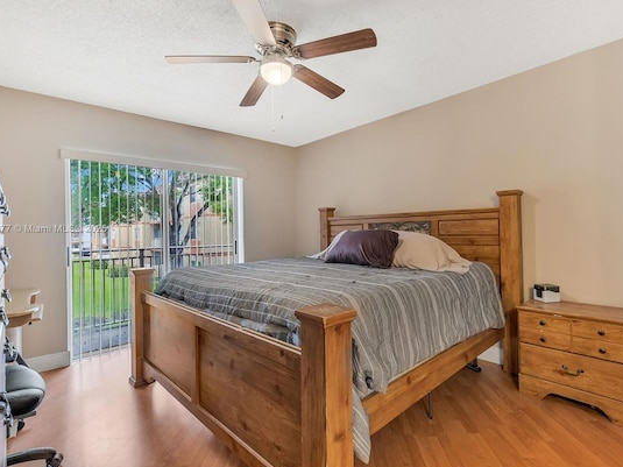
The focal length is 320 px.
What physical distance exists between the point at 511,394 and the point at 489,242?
1.14 metres

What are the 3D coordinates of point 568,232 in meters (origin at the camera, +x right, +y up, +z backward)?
(1.93, 0.01, -2.29)

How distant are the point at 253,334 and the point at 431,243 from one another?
1675 mm

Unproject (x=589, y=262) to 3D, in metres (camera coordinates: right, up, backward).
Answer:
(2.01, -0.21, -2.19)

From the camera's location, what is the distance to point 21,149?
2.88m

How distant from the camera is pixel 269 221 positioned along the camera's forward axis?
4.53 m

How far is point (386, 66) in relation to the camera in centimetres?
241

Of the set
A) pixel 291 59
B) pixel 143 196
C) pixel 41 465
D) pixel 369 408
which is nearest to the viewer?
pixel 369 408

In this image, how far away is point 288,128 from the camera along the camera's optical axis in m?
3.92

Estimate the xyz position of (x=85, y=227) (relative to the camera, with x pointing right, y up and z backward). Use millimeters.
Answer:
(-2135, 58, -3202)

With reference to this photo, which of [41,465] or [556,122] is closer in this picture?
[41,465]

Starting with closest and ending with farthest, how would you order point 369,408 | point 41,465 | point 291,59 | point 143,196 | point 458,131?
point 369,408 → point 41,465 → point 291,59 → point 458,131 → point 143,196

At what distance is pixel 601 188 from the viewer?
213 cm

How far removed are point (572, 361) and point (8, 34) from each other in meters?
4.06

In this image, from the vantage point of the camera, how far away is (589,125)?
7.15ft

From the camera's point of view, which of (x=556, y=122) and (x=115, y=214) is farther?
(x=115, y=214)

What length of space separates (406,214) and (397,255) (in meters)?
0.74

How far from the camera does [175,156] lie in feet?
12.1

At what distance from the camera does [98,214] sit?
10.7 feet

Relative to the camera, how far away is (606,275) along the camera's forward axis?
2.13 metres

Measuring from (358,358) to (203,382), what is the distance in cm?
99

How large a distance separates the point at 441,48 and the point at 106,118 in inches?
122

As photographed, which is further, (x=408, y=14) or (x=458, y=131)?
(x=458, y=131)
